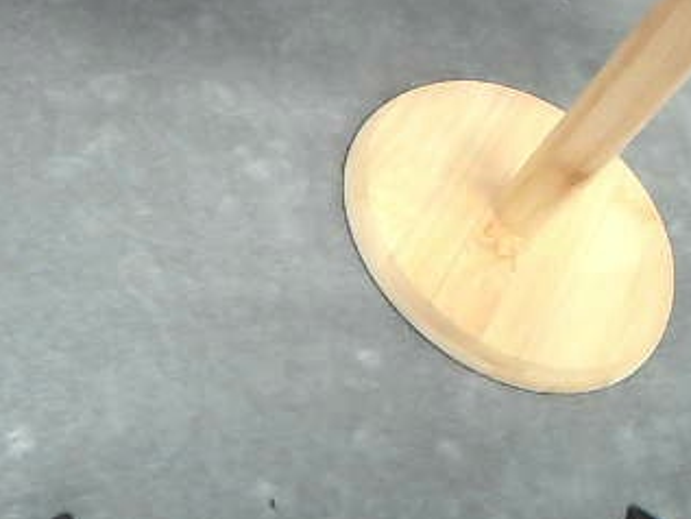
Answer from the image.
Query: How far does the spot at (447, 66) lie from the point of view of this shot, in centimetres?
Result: 47.3cm
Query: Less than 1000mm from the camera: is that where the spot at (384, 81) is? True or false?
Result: True
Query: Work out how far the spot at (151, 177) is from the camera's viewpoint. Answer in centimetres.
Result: 37.3cm
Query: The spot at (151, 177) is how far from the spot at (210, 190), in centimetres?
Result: 2.2cm
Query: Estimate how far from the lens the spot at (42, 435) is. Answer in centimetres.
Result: 30.3cm
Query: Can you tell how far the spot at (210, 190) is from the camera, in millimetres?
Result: 379mm
